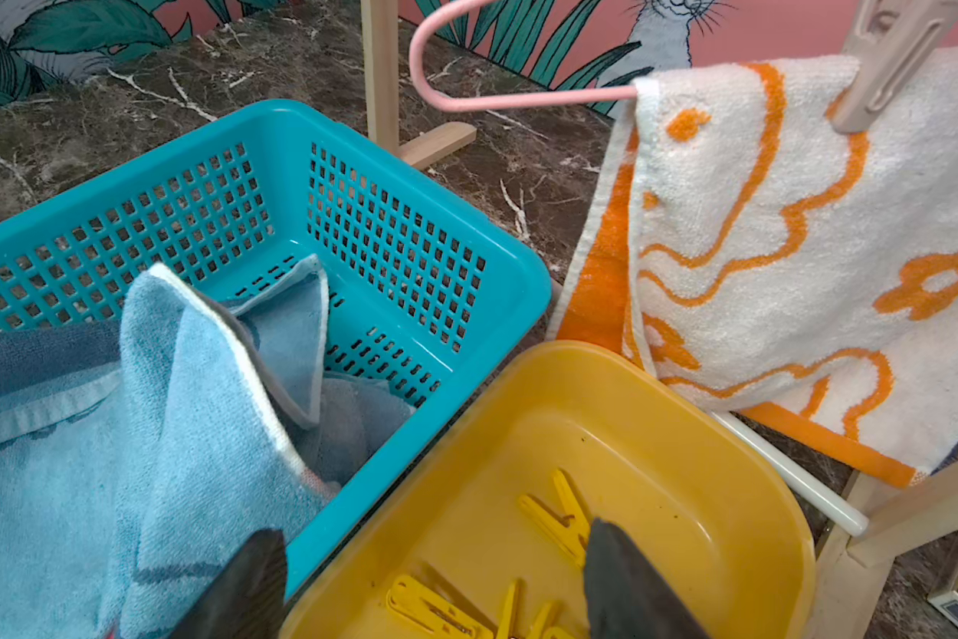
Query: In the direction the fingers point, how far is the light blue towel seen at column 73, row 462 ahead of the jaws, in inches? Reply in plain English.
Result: Projected onto the approach axis, the distance from the fingertips to the light blue towel seen at column 73, row 462 comes to 5.5 in.
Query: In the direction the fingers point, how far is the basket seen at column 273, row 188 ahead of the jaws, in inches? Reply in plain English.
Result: Projected onto the approach axis, the distance from the fingertips to the basket seen at column 273, row 188 comes to 12.8 in.
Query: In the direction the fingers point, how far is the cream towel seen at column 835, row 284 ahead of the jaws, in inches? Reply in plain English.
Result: Projected onto the approach axis, the distance from the fingertips to the cream towel seen at column 835, row 284 comes to 5.3 in.
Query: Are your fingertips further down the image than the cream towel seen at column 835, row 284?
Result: Yes.
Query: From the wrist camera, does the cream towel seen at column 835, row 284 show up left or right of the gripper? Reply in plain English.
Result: Relative to the gripper, the cream towel seen at column 835, row 284 is on the right.
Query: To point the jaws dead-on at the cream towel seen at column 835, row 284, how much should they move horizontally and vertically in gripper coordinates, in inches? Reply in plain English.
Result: To line the gripper up with the cream towel seen at column 835, row 284 in its own frame, it should move 7.0 in right and 0.9 in down.
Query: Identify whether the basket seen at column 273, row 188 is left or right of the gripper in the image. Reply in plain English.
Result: Relative to the gripper, the basket seen at column 273, row 188 is on the left.
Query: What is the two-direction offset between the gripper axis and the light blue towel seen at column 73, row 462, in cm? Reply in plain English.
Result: The in-plane displacement from the gripper axis to the light blue towel seen at column 73, row 462 amounts to 19.4 cm left and 13.0 cm down.
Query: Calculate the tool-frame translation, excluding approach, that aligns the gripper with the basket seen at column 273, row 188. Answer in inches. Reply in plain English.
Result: To line the gripper up with the basket seen at column 273, row 188 in its own frame, it should move 5.0 in left and 1.9 in down.
